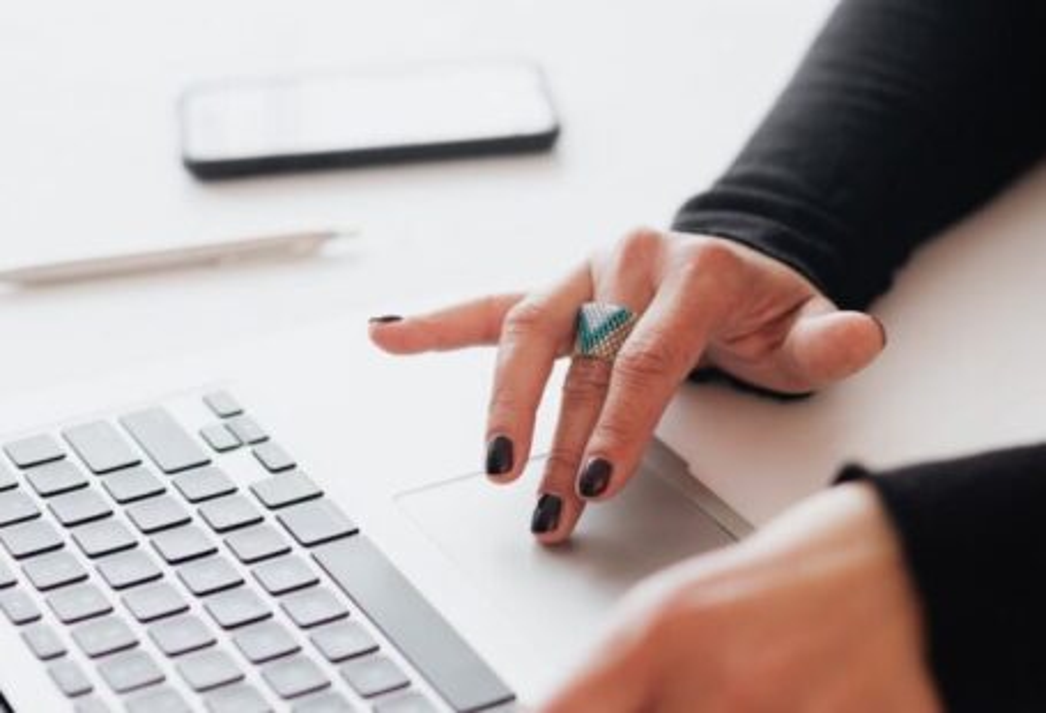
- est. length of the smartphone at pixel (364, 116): 138 millimeters
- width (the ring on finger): 23 millimeters
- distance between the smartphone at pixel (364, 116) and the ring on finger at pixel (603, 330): 192 millimeters
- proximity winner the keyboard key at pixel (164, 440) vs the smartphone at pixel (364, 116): The keyboard key
